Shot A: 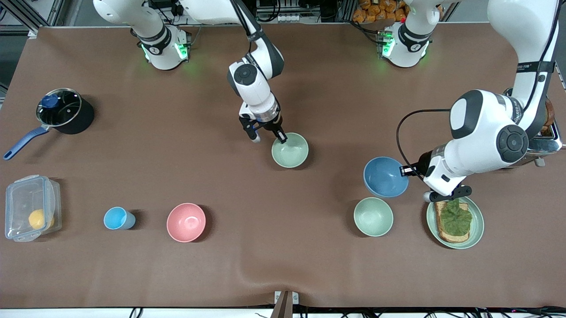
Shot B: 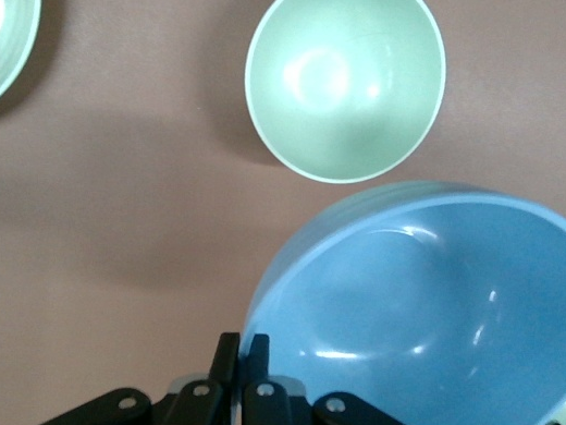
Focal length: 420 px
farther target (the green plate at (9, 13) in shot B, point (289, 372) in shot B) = the green plate at (9, 13) in shot B
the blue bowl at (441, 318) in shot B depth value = 8 inches
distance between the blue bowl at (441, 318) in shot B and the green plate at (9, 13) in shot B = 12 inches
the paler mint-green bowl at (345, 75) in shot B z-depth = 13 inches
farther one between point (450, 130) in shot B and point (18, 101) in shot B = point (450, 130) in shot B
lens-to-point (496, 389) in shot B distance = 7 inches
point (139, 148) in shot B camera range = 12 inches
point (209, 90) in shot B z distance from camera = 12 inches
